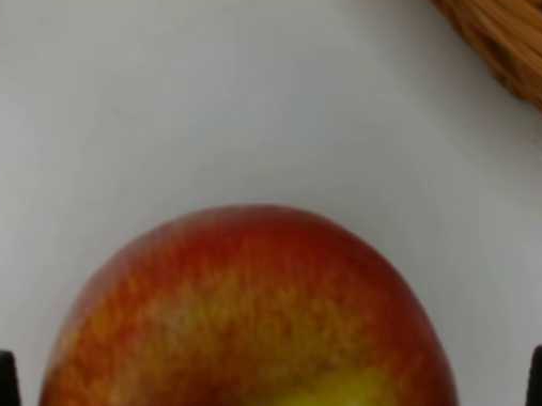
- viewer distance to the spot at 359,128: 18.0 cm
- the spot at 405,180 depth estimate: 18.4 cm
- the spot at 397,334 to the spot at 359,102 straight line: 8.6 cm
- the spot at 397,334 observed depth: 11.1 cm
- the spot at 153,89 camera range: 16.6 cm
- the spot at 153,89 → the spot at 388,187 length: 7.0 cm
